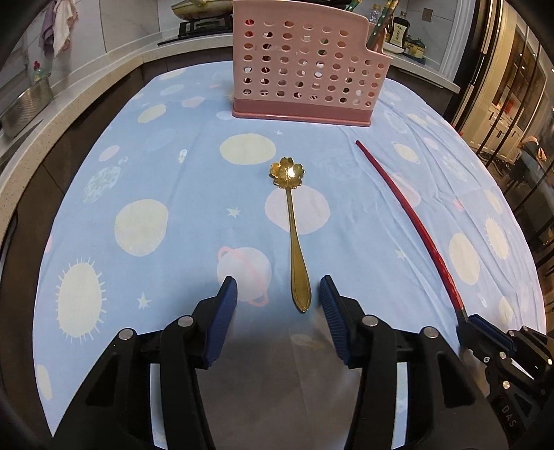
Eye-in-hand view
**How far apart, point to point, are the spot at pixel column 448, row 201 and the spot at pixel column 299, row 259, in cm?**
Roughly 19.1 cm.

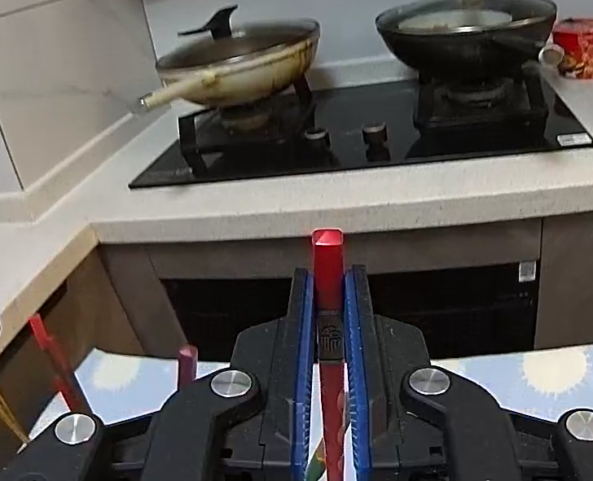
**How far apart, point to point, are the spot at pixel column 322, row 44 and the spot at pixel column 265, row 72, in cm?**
Roughly 36.1 cm.

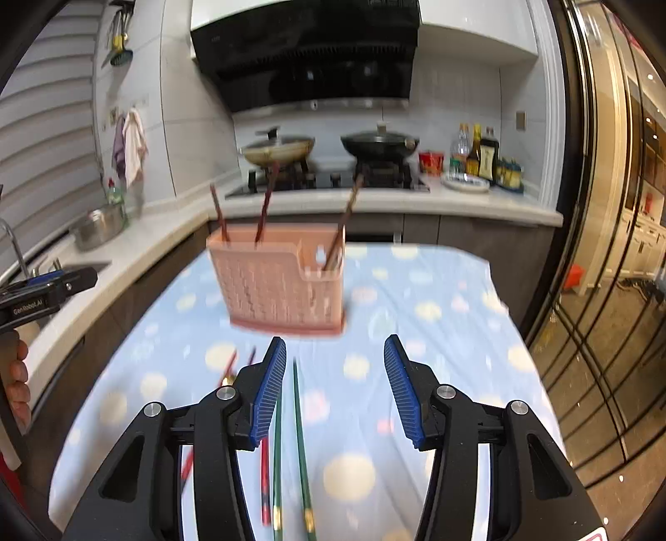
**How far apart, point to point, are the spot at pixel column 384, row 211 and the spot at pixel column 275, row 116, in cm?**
Roughly 85.6 cm.

